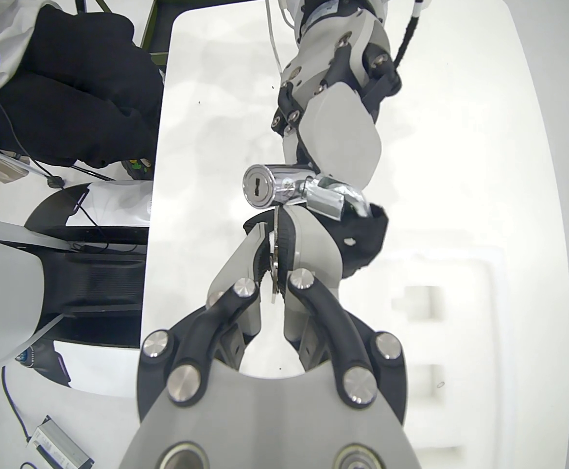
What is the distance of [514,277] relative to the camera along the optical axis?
0.294 m

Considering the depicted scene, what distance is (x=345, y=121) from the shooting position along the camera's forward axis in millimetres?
134

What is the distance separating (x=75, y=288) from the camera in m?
0.607

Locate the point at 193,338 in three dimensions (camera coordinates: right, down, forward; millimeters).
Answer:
(-26, 30, 66)

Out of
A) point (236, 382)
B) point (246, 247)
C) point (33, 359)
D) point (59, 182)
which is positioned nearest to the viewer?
point (236, 382)

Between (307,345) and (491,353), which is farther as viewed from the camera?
(491,353)

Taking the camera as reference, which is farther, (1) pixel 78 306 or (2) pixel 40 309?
(1) pixel 78 306

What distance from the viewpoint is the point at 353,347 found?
67 millimetres

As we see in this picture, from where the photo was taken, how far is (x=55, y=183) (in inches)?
36.47

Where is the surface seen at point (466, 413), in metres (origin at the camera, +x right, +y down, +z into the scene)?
(0.208, 0.207, 0.255)

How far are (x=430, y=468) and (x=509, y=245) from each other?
0.291 m

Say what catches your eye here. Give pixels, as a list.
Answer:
- flat key (273, 253)

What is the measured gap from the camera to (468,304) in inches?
10.53

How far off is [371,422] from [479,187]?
1.228 ft

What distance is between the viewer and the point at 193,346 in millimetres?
64

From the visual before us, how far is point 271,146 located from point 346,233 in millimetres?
249

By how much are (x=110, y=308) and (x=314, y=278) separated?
788 mm

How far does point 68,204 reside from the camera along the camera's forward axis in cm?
62.6
